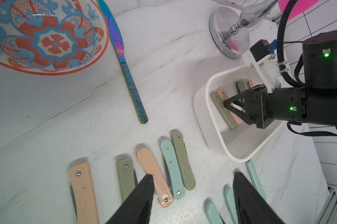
> Sideways move to line up with the white storage box seen at (x=200, y=103), please. (in m) A rough figure will do. Positive means right.
0.02
> After going 0.08 m forward, am I still short of the iridescent table knife seen at (x=121, y=55)? Reply YES or NO.
YES
> Is the patterned bowl seen at (x=38, y=24) sitting left or right of the fingertips?
left
> How far forward along the tool axis does the patterned bowl seen at (x=38, y=24) sit relative to the gripper's fingertips in m? A rough figure will do.
0.15
> Sideways adjustment for the iridescent table knife seen at (x=121, y=55) in m? A rough figure will do. Use signs: + is right.
-0.12
> How much do I need to move up or down, in my own frame, to center the gripper on the patterned bowl seen at (x=38, y=24) in m? A rough figure will do. Use signs: + is down.
-0.09
